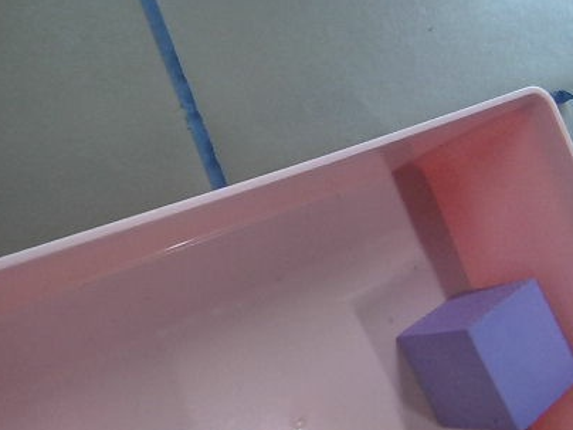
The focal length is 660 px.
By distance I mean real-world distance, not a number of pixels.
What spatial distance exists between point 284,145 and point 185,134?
6.4 cm

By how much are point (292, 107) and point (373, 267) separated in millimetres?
112

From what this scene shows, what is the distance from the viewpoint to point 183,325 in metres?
0.349

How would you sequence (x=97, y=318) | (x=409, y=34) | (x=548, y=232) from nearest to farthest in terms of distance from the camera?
(x=97, y=318) → (x=548, y=232) → (x=409, y=34)

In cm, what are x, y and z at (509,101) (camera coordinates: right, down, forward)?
(11.6, -5.9, 35.4)

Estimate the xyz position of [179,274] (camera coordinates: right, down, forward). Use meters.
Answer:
(-0.058, 0.032, 0.354)

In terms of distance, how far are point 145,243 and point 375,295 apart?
16.6 centimetres

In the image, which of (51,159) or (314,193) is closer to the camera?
(51,159)

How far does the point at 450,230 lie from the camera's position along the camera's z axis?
1.467 ft

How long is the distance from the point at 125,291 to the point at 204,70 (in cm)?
14.3

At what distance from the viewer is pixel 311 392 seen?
0.374 metres

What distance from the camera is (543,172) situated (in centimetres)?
38.3

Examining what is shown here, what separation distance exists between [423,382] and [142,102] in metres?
0.234

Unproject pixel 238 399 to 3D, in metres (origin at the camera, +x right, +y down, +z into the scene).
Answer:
(-0.026, 0.099, 0.353)

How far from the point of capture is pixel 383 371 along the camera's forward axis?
1.309ft

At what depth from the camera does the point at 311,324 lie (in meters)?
0.384

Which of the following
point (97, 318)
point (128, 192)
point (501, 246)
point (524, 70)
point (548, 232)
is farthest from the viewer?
point (524, 70)

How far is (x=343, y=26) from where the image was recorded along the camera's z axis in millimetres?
450

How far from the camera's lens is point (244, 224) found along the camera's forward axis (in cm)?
37.8

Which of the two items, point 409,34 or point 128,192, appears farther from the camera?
point 409,34

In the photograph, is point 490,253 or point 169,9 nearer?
point 169,9

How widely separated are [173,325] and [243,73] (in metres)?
0.161

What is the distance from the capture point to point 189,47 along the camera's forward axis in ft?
1.286
